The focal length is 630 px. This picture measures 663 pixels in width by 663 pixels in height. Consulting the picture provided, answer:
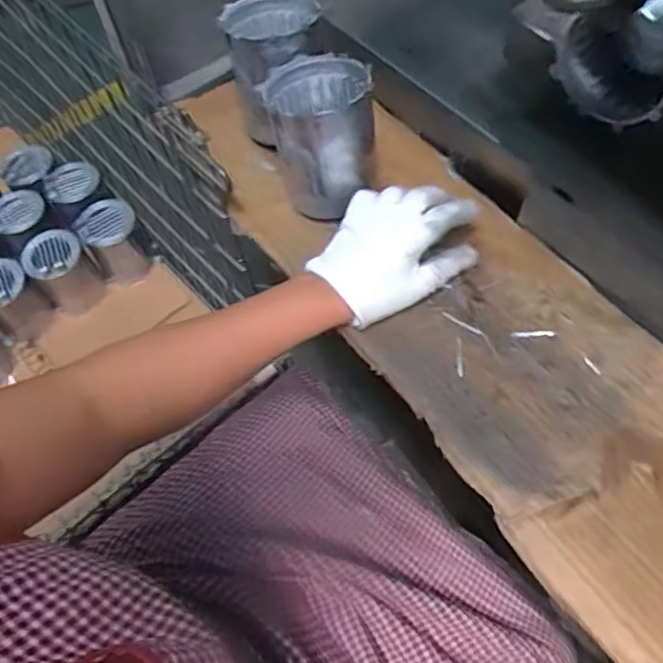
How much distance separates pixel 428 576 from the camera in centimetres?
64.2

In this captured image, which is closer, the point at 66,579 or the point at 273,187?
the point at 66,579

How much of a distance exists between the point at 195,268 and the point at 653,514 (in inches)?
27.91

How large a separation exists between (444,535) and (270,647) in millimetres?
266

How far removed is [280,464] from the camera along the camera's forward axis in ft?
2.195

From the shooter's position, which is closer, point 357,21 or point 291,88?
point 291,88

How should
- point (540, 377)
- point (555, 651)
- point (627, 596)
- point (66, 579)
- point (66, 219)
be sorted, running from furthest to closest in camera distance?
point (66, 219) > point (555, 651) > point (540, 377) > point (627, 596) > point (66, 579)

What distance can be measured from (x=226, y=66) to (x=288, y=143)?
0.752ft

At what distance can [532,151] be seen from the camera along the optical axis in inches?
21.93

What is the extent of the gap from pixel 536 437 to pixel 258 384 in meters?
0.452

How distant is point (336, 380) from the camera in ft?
3.781

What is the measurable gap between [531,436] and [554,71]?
28.7 centimetres

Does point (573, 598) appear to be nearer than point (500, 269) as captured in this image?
Yes

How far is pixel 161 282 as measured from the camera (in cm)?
104.8

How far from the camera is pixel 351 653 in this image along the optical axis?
0.542m

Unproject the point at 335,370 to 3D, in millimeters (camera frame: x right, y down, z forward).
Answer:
(8, 72, 1141)

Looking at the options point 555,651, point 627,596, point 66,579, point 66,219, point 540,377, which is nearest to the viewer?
point 66,579

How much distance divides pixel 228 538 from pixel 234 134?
1.343 feet

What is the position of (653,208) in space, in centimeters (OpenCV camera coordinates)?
(25.6, -9.8, 49.6)

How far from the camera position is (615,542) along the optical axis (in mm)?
448

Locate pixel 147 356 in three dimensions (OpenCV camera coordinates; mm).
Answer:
(-135, 19, 461)

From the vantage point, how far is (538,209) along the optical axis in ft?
1.838

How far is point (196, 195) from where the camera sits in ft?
2.189
